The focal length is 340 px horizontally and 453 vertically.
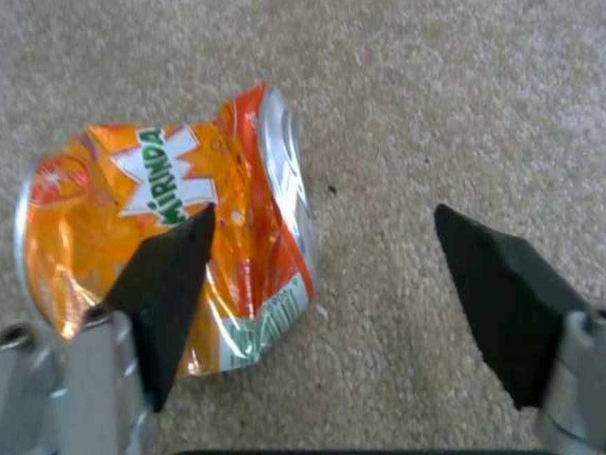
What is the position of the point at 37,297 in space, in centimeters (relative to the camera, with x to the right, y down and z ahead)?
(-8.3, 1.6, 10.4)

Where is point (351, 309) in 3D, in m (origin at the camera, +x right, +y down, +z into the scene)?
(0.021, 0.028, 0.154)

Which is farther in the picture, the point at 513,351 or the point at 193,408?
the point at 193,408

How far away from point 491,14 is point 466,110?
0.267ft

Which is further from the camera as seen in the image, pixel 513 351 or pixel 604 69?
pixel 604 69

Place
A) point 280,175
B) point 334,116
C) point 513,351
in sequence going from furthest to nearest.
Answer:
1. point 334,116
2. point 280,175
3. point 513,351

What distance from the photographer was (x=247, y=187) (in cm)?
13.6

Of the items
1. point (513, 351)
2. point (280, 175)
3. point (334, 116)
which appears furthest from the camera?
point (334, 116)

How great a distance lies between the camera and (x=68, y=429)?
2.33 inches

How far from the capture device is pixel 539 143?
0.194 metres

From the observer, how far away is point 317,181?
18.0cm

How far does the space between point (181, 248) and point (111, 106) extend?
14.1 centimetres

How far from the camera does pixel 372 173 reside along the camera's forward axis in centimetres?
18.3

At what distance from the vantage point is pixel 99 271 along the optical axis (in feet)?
0.362

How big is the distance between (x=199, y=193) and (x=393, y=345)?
3.73 inches

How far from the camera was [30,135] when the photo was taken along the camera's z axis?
190 millimetres

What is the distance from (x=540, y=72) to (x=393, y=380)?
0.184 m

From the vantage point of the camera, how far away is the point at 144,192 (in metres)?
0.133

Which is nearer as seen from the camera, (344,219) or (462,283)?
(462,283)

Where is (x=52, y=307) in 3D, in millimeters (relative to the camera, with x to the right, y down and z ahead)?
(-78, 18, 103)

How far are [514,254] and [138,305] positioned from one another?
0.326 feet

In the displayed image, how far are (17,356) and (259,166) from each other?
86 millimetres

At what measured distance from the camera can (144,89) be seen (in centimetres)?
20.5
